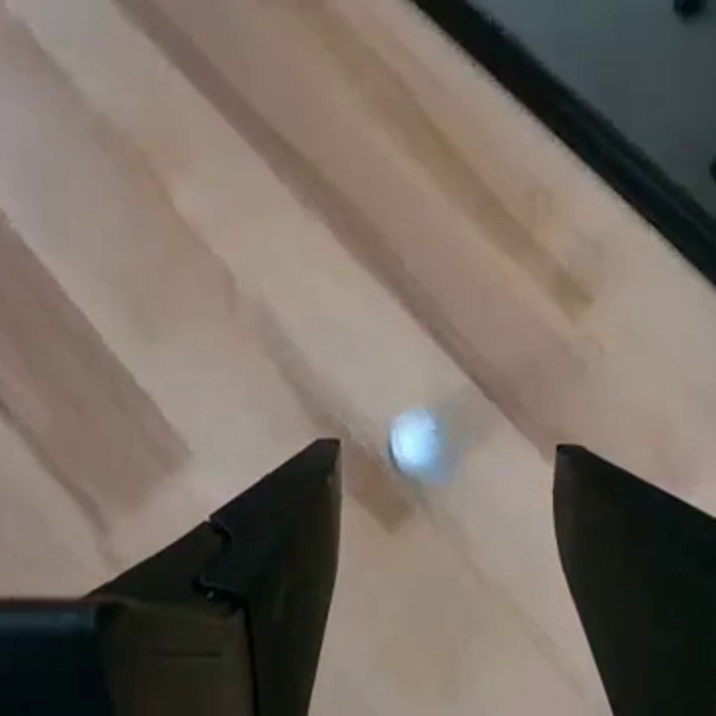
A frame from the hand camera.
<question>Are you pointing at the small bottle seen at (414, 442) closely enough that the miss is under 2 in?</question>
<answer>yes</answer>
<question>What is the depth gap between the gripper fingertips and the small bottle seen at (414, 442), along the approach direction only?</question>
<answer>approximately 68 mm</answer>
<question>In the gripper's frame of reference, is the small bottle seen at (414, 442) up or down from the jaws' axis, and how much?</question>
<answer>28 mm down</answer>
